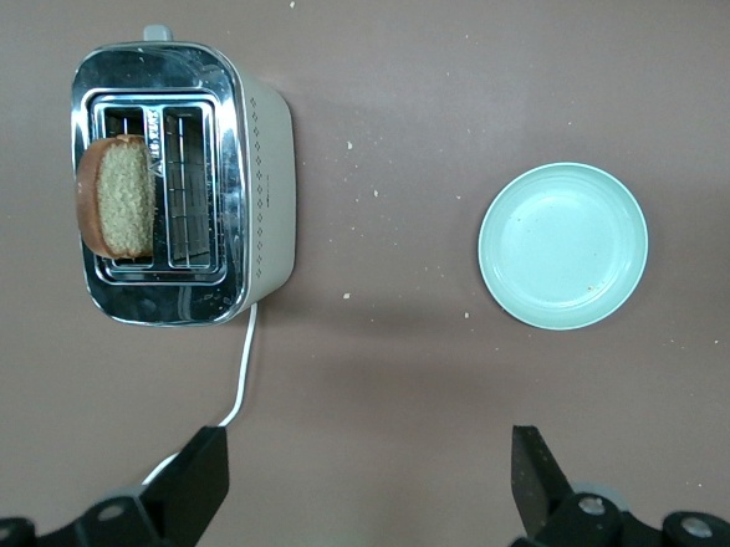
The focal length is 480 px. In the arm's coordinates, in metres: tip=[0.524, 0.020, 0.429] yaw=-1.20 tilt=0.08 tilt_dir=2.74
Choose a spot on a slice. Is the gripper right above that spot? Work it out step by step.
Slice: pixel (115, 177)
Spot straight below the gripper: (414, 253)
Error right in the image ≈ -0.236 m
Error up in the image ≈ 0.095 m
Image right, in the arm's axes = (cos(yaw), sin(yaw)) = (cos(-1.20), sin(-1.20)) = (0.362, -0.932)
Image up, in the arm's axes = (-sin(yaw), cos(yaw)) = (0.932, 0.362)
Move = error right × image right + error up × image up = -0.236 × (0.362, -0.932) + 0.095 × (0.932, 0.362) = (0.003, 0.254) m
New position = tip + move = (0.524, 0.020) + (0.003, 0.254) = (0.527, 0.274) m
Distance to move = √(0.003² + 0.254²) = 0.254 m
Lined up (within 0.02 m)? 0.254 ≥ 0.02, so no
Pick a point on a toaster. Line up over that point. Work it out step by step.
Toaster: pixel (214, 127)
Spot straight below the gripper: (414, 253)
Error right in the image ≈ -0.160 m
Error up in the image ≈ 0.135 m
Image right, in the arm's axes = (cos(yaw), sin(yaw)) = (cos(-1.20), sin(-1.20)) = (0.362, -0.932)
Image up, in the arm's axes = (-sin(yaw), cos(yaw)) = (0.932, 0.362)
Move = error right × image right + error up × image up = -0.160 × (0.362, -0.932) + 0.135 × (0.932, 0.362) = (0.068, 0.198) m
New position = tip + move = (0.524, 0.020) + (0.068, 0.198) = (0.592, 0.218) m
Distance to move = √(0.068² + 0.198²) = 0.209 m
Lined up before moving (within 0.02 m)? 0.209 ≥ 0.02, so no
